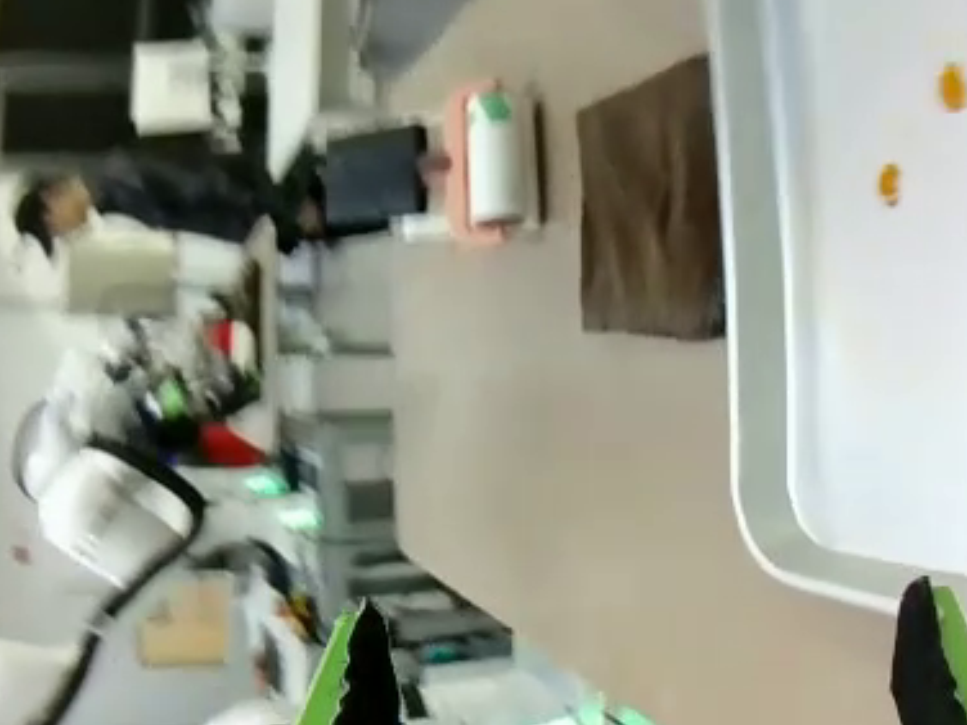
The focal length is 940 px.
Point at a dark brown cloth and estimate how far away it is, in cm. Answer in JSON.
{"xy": [651, 222], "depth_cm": 55.7}
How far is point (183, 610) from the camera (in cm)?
307.1
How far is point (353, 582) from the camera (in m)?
2.417
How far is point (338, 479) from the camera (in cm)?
246.5
